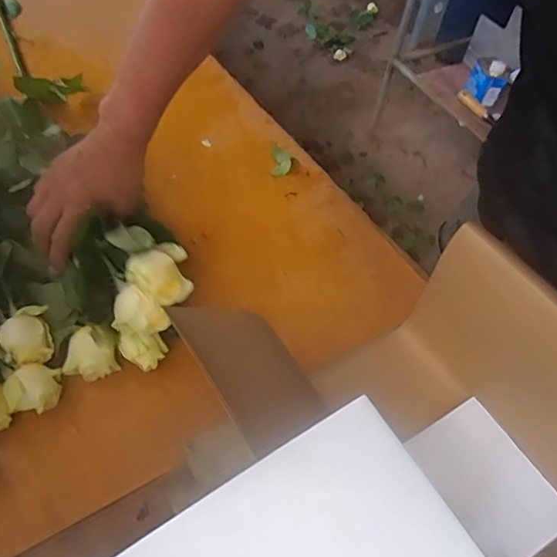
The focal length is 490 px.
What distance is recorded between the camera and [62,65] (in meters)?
0.788

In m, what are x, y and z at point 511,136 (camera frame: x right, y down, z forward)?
(0.180, -0.110, 0.400)

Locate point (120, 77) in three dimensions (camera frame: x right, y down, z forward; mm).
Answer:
(-144, -182, 445)

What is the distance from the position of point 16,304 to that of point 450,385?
421 mm

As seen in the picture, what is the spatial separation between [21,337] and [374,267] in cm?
38.5

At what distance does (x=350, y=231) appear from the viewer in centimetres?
62.1

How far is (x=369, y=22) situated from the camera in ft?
7.526

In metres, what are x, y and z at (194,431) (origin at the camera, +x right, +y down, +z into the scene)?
(-0.077, 0.141, 0.444)

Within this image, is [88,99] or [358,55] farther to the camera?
[358,55]

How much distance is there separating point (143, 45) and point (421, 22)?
139.2 centimetres

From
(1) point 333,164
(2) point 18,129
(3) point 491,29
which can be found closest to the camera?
(2) point 18,129

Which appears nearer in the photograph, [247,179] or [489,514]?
[489,514]

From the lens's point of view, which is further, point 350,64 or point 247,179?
point 350,64

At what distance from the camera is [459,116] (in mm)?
1452

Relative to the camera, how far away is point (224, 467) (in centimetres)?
41.2

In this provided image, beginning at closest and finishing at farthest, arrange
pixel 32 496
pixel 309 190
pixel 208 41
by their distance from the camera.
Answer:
1. pixel 32 496
2. pixel 208 41
3. pixel 309 190

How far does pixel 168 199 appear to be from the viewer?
61.7cm

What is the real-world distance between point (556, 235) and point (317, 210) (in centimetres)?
31.5

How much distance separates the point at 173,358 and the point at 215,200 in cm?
22.8

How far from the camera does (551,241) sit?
0.367 meters

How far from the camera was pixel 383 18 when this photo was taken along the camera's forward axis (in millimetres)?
2343

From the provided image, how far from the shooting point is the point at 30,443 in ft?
1.399

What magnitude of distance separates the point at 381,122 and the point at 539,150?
1590mm
